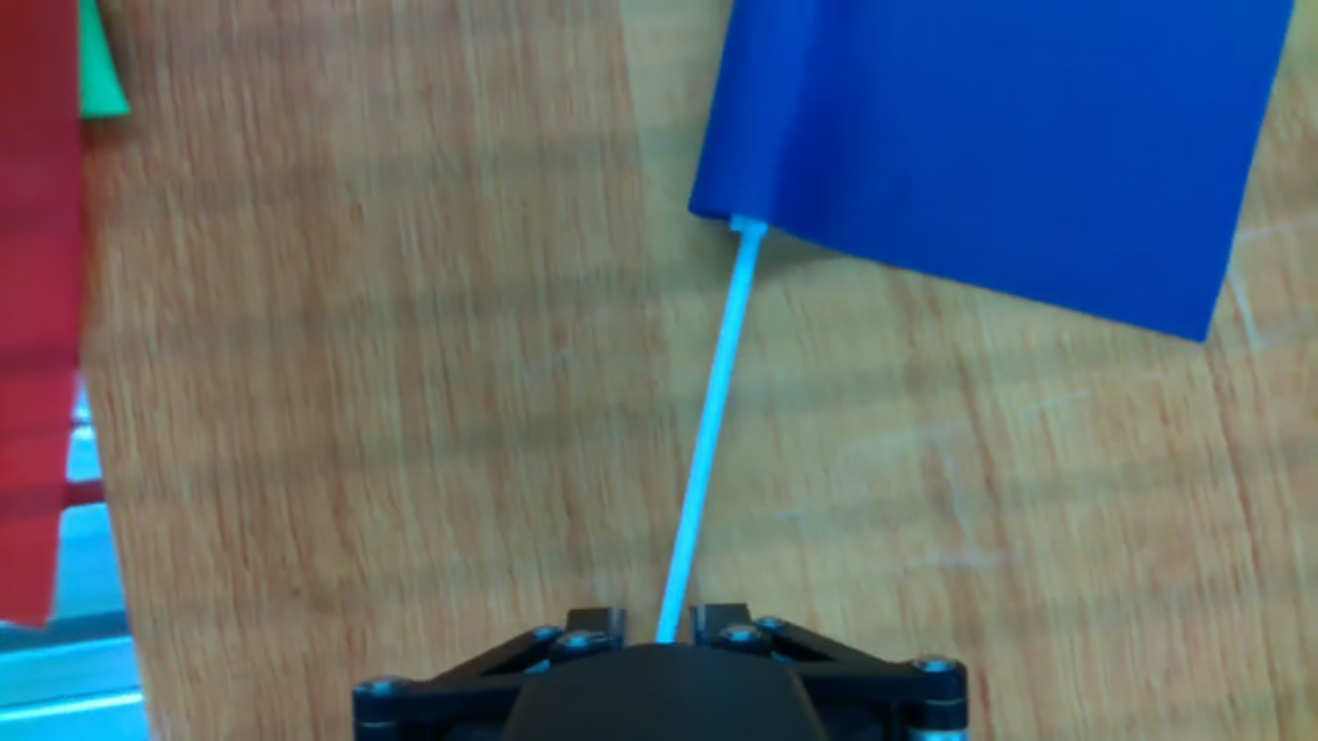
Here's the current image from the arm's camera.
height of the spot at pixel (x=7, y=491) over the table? 0.0 in
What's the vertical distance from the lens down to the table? 10.9 in
